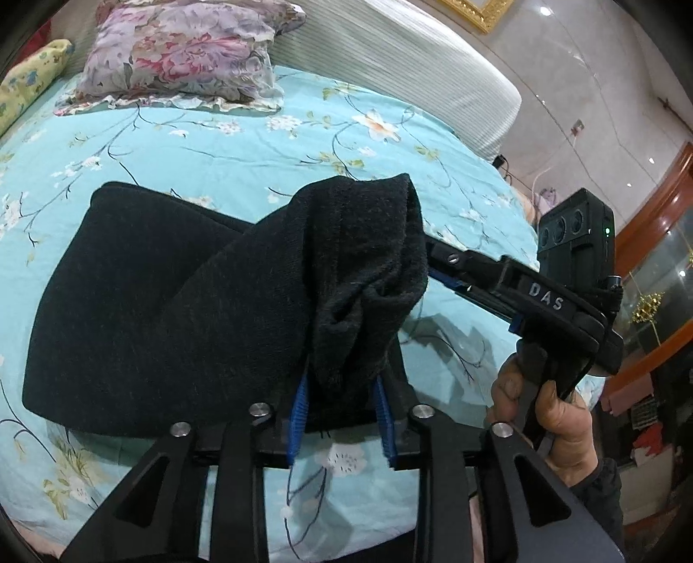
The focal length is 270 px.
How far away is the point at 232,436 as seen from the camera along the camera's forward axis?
0.063 meters

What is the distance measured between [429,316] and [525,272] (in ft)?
0.461

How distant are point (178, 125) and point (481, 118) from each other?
0.776m

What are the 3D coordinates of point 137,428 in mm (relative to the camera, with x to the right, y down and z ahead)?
(-116, 78, 104)

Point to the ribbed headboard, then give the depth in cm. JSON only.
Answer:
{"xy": [390, 65], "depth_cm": 44.3}

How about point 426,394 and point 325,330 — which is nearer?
point 325,330

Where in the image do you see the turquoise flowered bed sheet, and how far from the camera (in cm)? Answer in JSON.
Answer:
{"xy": [217, 143], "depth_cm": 28.2}

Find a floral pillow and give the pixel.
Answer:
[182,52]

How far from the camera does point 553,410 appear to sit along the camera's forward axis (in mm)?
113

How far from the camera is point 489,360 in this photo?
9.60 inches

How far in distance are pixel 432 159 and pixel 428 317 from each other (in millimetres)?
392

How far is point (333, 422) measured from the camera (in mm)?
155

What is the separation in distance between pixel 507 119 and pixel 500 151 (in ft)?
1.309

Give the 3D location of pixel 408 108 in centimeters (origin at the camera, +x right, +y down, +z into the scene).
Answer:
(16.1, -43.8, 51.3)

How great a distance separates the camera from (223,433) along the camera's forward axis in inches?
2.57

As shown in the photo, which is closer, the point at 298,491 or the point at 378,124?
the point at 298,491

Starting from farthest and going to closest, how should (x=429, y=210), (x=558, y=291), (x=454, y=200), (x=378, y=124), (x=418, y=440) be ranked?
(x=378, y=124)
(x=454, y=200)
(x=429, y=210)
(x=558, y=291)
(x=418, y=440)

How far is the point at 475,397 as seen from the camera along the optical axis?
21.3 centimetres

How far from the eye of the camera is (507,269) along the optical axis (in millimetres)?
108

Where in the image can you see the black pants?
[152, 303]

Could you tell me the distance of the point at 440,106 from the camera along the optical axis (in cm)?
54.8
